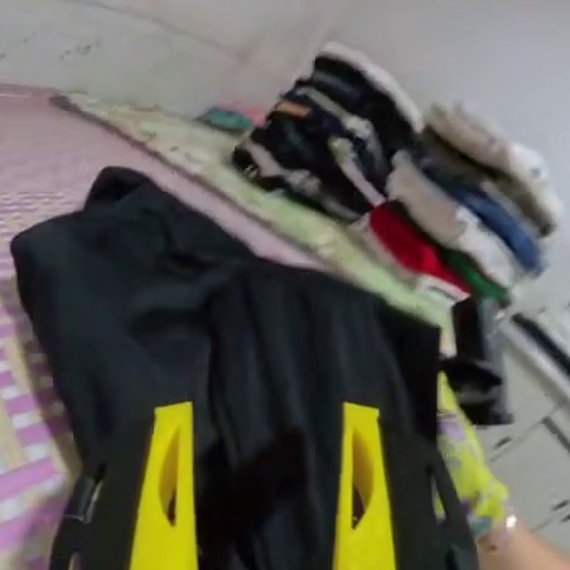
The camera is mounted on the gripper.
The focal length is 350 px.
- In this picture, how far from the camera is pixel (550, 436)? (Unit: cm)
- 112.5 cm
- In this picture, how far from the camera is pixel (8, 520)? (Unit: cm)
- 11.2 cm
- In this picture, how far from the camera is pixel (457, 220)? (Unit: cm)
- 62.9 cm
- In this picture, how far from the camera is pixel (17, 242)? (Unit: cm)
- 22.2 cm
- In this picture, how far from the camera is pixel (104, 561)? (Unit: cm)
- 5.2 cm
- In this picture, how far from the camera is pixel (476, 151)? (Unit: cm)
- 62.3 cm
